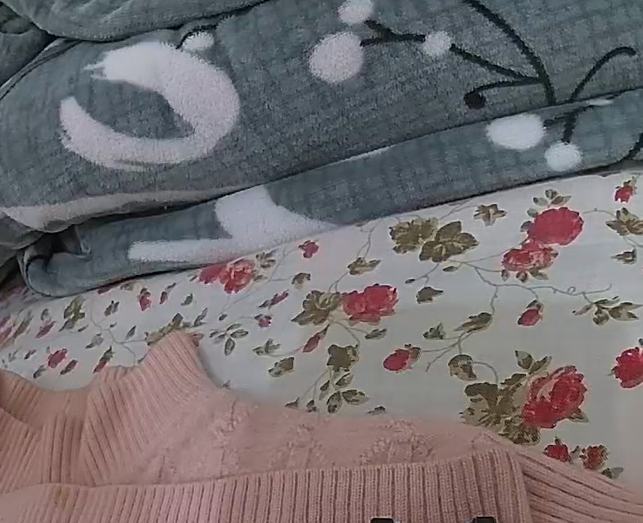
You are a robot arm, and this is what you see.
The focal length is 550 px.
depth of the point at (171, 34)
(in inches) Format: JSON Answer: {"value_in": 9.4}
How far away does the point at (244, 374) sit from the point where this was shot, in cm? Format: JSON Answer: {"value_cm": 19.5}
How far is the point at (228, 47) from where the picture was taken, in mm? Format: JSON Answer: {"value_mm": 227}
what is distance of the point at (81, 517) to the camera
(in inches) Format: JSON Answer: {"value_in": 5.8}
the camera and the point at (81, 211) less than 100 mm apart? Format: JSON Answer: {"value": false}
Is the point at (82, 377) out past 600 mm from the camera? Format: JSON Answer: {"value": false}
